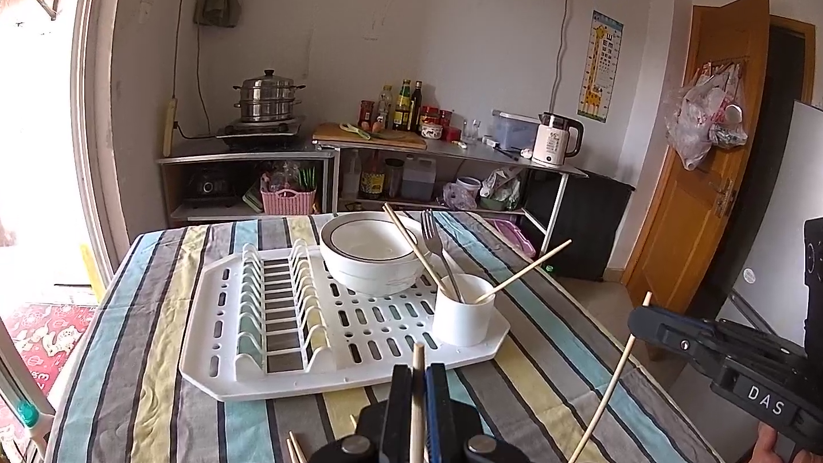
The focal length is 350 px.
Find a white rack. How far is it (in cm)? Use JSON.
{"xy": [273, 327], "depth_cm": 39.7}
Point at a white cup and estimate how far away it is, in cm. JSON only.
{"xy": [461, 325], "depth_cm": 39.3}
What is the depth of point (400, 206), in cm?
169.7
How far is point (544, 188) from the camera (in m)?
1.700
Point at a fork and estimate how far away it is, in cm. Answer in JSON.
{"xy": [429, 239], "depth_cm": 42.6}
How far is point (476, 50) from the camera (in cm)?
146.8
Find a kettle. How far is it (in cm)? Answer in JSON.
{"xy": [550, 151], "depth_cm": 137.1}
